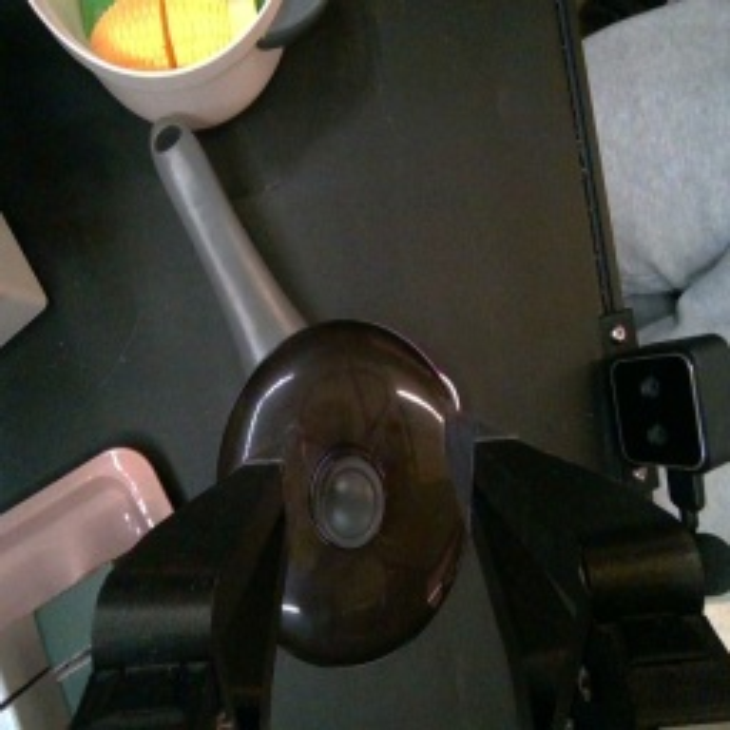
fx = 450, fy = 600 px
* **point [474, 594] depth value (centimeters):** 26.3
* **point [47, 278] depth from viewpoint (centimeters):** 24.8
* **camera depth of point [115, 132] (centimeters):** 25.2
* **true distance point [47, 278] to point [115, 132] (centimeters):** 7.3
